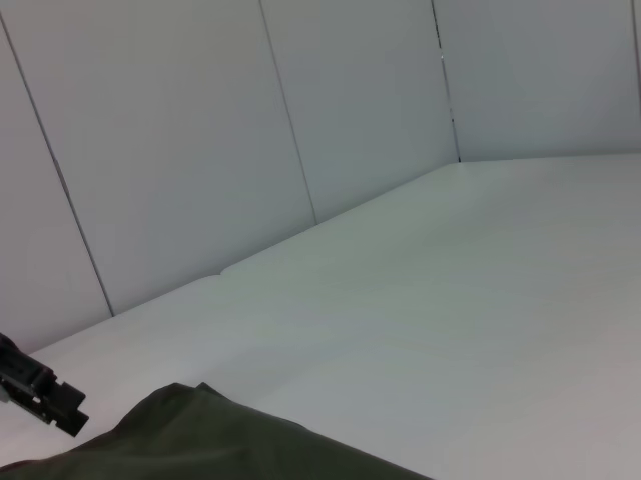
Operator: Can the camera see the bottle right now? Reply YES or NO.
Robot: NO
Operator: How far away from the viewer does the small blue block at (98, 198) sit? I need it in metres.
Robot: not visible
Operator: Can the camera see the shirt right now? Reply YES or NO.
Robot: YES
